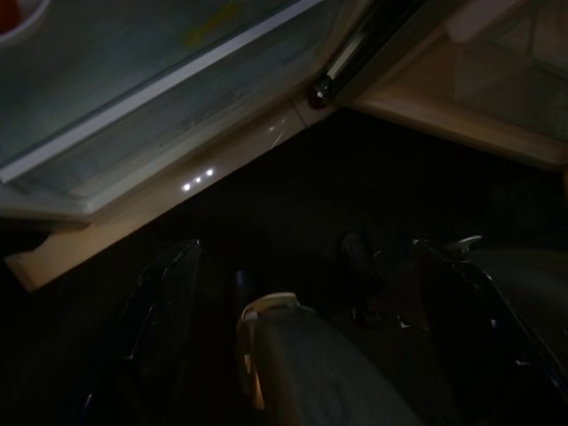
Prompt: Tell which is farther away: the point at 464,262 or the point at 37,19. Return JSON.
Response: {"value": "point at 37,19"}

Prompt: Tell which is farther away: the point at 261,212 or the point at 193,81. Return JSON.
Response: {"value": "point at 261,212"}

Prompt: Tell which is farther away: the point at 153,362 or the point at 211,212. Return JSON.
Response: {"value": "point at 211,212"}

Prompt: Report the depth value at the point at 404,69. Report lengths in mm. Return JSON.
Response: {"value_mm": 518}

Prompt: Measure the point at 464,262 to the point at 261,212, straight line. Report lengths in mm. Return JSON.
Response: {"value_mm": 585}

